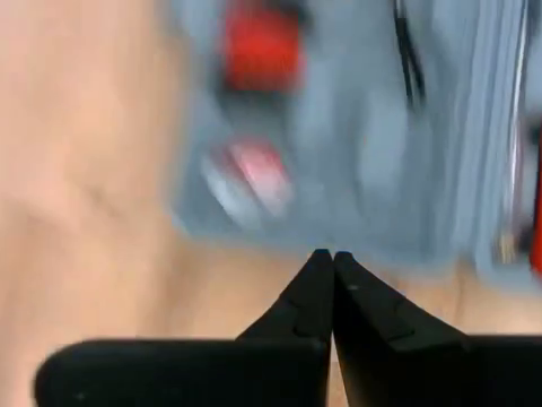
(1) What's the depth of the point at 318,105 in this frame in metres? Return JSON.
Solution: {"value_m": 0.161}
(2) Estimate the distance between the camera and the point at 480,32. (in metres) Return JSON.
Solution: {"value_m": 0.157}
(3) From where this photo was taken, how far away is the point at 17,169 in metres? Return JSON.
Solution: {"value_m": 0.163}
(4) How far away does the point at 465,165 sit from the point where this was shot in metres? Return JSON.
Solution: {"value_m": 0.149}
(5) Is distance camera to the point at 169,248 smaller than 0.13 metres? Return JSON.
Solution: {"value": false}
